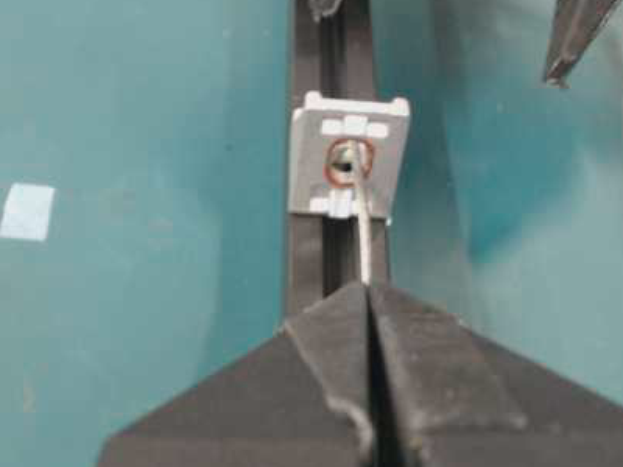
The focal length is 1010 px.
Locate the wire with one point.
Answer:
[363,240]

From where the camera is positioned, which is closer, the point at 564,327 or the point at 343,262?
the point at 343,262

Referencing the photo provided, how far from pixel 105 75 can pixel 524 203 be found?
11.9 centimetres

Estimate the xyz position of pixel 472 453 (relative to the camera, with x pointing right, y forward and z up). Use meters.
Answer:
(0.013, 0.083, -0.018)

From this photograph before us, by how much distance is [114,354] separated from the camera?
21.7 cm

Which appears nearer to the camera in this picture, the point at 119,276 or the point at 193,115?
the point at 119,276

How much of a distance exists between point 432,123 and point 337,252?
9.6 centimetres

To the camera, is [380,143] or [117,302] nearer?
[380,143]

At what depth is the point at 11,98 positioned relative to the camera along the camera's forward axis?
27.0 cm

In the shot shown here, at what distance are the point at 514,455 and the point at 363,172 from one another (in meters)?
0.113

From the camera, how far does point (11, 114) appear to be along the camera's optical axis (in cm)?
26.5

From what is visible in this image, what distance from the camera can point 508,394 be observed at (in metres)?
0.095

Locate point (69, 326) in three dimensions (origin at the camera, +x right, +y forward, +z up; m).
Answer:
(-0.053, 0.221, -0.020)

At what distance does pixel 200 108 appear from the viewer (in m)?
0.276

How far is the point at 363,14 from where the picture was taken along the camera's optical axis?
0.819 feet

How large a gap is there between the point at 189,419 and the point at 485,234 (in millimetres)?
177

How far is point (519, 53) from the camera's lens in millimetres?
312

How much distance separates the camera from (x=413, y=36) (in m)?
0.312
